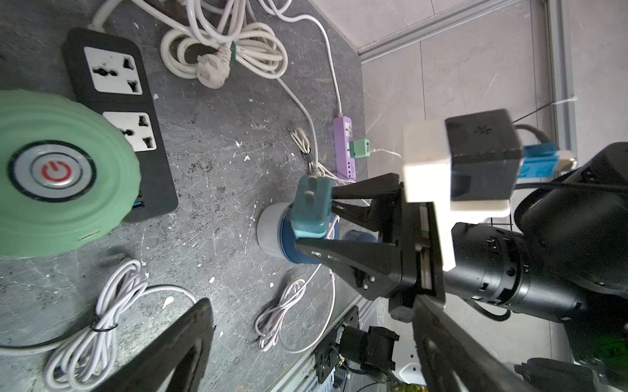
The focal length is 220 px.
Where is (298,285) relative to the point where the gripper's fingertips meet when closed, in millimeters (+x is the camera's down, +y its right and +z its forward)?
(118, -28, 308)

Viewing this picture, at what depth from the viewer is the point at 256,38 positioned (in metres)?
0.325

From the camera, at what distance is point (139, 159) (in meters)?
0.211

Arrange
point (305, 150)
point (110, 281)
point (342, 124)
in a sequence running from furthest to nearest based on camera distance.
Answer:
1. point (342, 124)
2. point (305, 150)
3. point (110, 281)

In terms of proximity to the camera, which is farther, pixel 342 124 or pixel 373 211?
pixel 342 124

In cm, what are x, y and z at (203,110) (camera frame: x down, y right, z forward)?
(-9.5, -14.5, 29.2)

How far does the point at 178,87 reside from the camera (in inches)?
10.56

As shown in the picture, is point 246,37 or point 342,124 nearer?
point 246,37

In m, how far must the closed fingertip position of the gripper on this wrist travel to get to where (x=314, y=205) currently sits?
0.080

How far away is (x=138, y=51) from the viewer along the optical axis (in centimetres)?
21.3

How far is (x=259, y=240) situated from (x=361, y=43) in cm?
70.9

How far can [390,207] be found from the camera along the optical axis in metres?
0.196

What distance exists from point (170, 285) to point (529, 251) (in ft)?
1.088

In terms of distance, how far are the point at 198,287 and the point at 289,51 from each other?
418 millimetres

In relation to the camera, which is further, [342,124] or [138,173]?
[342,124]

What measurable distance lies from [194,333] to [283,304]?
12.42 inches

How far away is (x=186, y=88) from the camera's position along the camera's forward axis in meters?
0.276

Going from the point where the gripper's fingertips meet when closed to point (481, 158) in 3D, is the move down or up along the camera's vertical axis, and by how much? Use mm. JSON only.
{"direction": "up", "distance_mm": 62}

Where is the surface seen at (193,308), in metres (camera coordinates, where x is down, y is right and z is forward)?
(0.043, -0.045, 0.083)

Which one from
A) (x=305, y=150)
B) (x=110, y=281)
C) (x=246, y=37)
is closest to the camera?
(x=110, y=281)

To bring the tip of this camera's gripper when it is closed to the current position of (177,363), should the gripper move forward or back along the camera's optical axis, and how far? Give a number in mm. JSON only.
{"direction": "back", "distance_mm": 24}

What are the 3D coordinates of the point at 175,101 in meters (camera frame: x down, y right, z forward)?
(-0.097, -0.166, 0.265)

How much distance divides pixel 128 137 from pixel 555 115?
0.831m

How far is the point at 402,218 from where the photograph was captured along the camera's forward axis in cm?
15.6

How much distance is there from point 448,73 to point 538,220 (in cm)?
68.2

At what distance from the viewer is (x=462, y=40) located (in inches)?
25.24

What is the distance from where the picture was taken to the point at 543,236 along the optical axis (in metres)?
0.137
